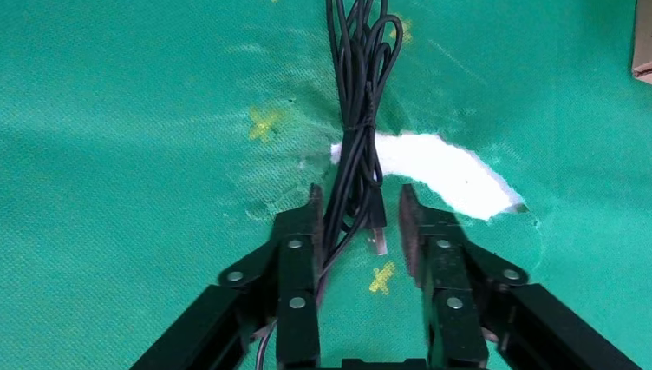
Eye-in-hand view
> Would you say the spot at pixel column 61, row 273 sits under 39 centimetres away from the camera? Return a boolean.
True
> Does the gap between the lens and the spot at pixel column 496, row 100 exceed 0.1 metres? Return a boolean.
True
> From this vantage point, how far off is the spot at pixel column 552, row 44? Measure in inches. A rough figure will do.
Approximately 9 inches.
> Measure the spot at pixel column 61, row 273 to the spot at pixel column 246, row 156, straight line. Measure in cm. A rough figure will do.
Approximately 9 centimetres.
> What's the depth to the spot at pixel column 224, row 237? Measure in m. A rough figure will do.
Approximately 0.18 metres.
